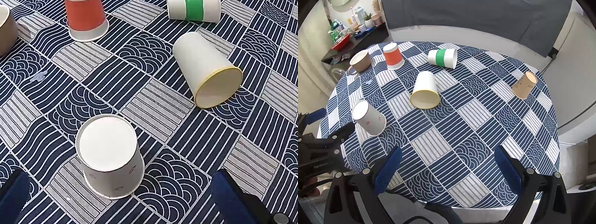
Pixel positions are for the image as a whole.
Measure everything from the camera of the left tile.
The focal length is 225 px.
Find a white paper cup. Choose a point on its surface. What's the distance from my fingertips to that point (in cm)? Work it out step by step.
Where the fingertips would meet: pixel (118, 167), depth ~ 13.1 cm
White paper cup: pixel (110, 157), depth ~ 18.7 cm
Forward = object depth - fingertip depth = 18.7 - 13.1 = 5.6 cm
Right of the fingertips ~ -0.6 cm
Down from the fingertips ~ 0.6 cm
Total distance = sqrt(forward**2 + right**2 + down**2) = sqrt(5.6**2 + (-0.6)**2 + 0.6**2) = 5.7 cm
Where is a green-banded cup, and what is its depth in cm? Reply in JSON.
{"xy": [193, 3], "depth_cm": 33.6}
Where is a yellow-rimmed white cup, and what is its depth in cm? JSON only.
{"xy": [207, 69], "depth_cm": 24.9}
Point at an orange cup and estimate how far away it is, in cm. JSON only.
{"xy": [84, 10], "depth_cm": 32.9}
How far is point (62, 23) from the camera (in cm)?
41.1
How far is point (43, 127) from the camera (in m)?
0.304
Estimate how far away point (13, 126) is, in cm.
31.1
